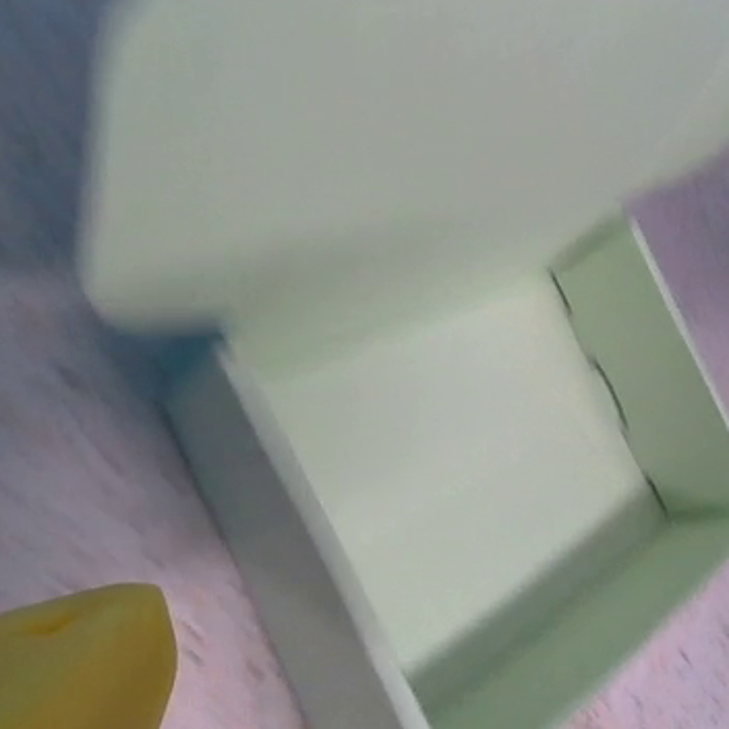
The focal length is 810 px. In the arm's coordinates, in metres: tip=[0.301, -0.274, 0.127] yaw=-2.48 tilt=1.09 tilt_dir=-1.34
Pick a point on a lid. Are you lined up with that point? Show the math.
Lid: pixel (390, 71)
Where the gripper would land if lowered straight down: (172, 673)
Offset right in the image ≈ -0.014 m, after correcting for the viewing angle (in raw pixels, the point is right of the landing spot)
Offset up in the image ≈ 0.087 m
Image right, in the arm's axes = (cos(yaw), sin(yaw)) = (cos(-2.48), sin(-2.48)) = (-0.789, -0.614)
Image up, in the arm's axes = (-sin(yaw), cos(yaw)) = (0.614, -0.789)
Move = offset right · image right + offset up · image up = -0.014 · (-0.789, -0.614) + 0.087 · (0.614, -0.789) = (0.064, -0.060) m
New position = tip + move = (0.301, -0.274) + (0.064, -0.060) = (0.365, -0.334) m
Distance to move = √(0.064² + (-0.060)²) = 0.088 m
Lined up (within 0.02 m)? 0.088 ≥ 0.02, so no
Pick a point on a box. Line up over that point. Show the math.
Box: pixel (431, 665)
Where the gripper would land if lowered straight down: (172, 673)
Offset right in the image ≈ 0.068 m
Offset up in the image ≈ 0.004 m
Image right, in the arm's axes = (cos(yaw), sin(yaw)) = (cos(-2.48), sin(-2.48)) = (-0.789, -0.614)
Image up, in the arm's axes = (-sin(yaw), cos(yaw)) = (0.614, -0.789)
Move = offset right · image right + offset up · image up = 0.068 · (-0.789, -0.614) + 0.004 · (0.614, -0.789) = (-0.051, -0.045) m
New position = tip + move = (0.301, -0.274) + (-0.051, -0.045) = (0.250, -0.319) m
Distance to move = √((-0.051)² + (-0.045)²) = 0.068 m
Lined up before moving (within 0.02 m)? 0.068 ≥ 0.02, so no
